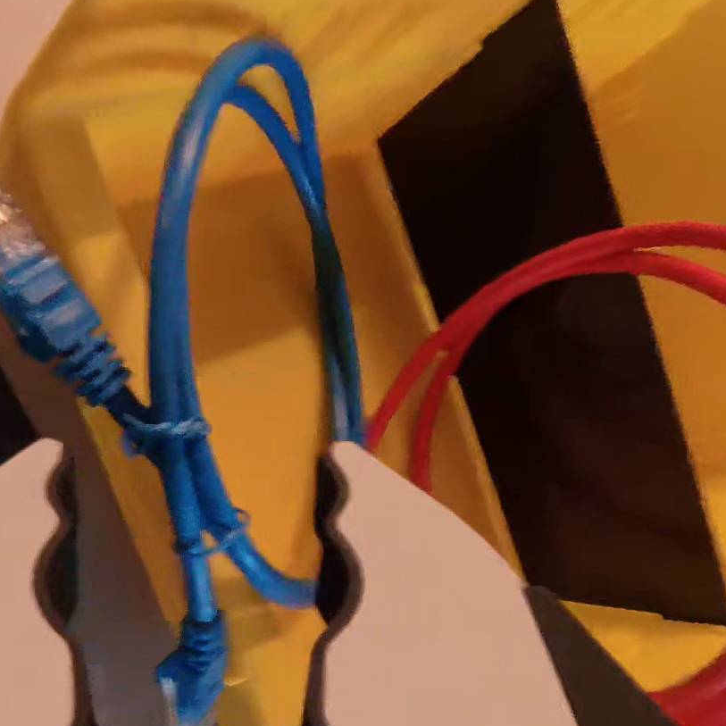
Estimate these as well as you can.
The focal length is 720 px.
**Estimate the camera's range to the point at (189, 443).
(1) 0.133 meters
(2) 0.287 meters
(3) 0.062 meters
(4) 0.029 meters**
1

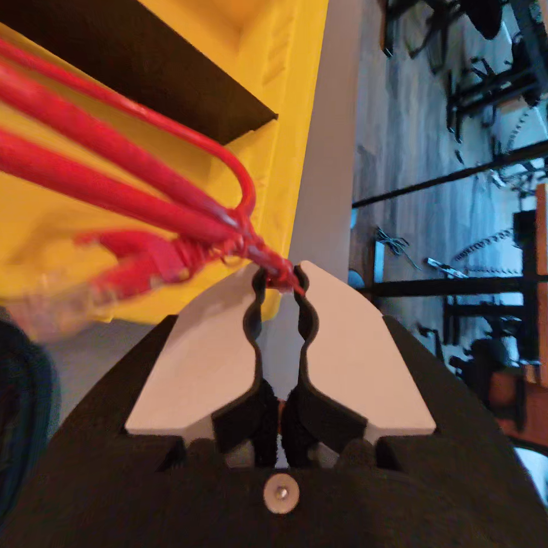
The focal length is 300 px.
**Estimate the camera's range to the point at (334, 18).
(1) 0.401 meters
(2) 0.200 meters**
1

